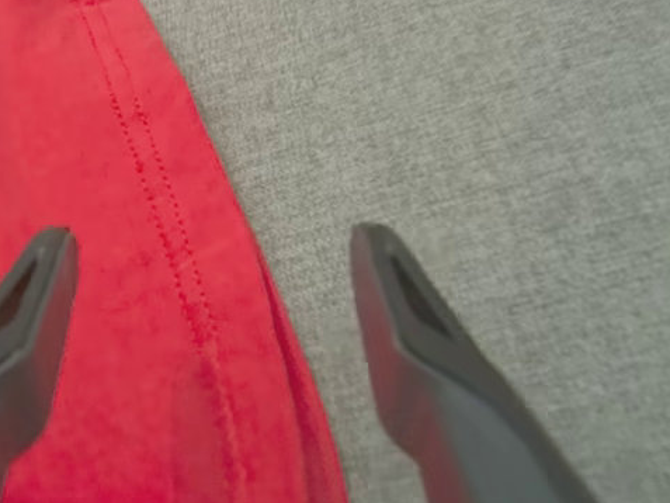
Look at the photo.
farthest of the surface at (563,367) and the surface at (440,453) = The surface at (563,367).
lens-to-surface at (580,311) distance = 12 centimeters.
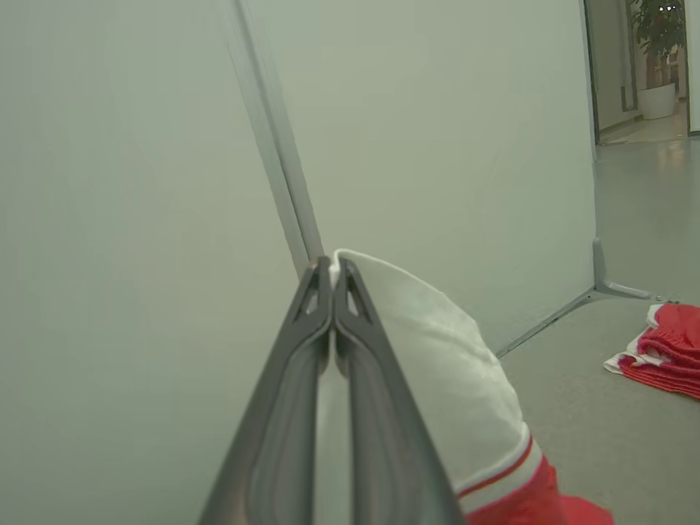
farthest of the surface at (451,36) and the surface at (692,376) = The surface at (451,36).
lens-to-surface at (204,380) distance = 59 centimeters.
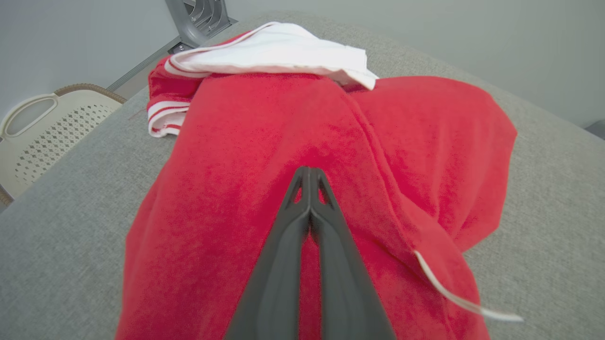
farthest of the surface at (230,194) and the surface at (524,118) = The surface at (524,118).
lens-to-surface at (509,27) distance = 38 centimeters.
